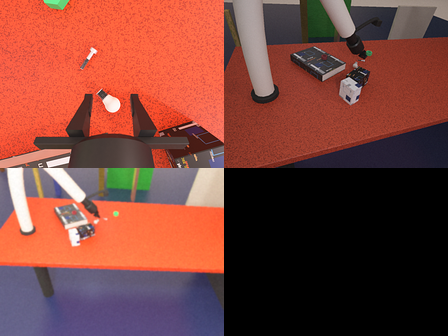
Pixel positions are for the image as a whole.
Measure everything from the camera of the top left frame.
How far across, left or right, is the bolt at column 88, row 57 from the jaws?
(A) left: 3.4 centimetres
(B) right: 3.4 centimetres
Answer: A
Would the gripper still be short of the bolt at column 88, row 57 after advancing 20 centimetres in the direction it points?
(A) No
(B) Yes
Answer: A
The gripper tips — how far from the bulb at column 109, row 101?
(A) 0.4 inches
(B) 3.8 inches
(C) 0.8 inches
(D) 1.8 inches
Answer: D
